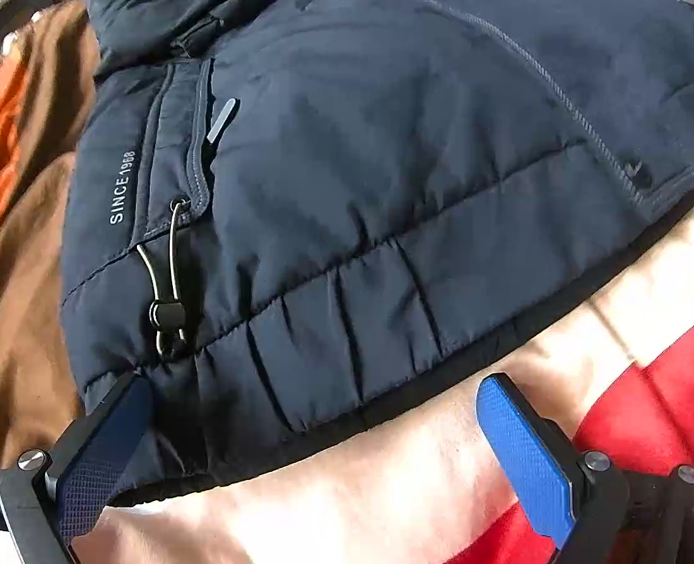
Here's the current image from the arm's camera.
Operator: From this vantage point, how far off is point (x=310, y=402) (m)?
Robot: around 0.109 m
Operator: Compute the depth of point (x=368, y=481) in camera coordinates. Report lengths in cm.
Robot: around 12.1 cm
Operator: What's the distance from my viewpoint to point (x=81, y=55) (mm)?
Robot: around 353 mm
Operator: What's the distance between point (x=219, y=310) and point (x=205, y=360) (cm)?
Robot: around 1.7 cm
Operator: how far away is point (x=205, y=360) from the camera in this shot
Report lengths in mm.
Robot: around 119 mm
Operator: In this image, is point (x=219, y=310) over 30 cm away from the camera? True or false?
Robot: false
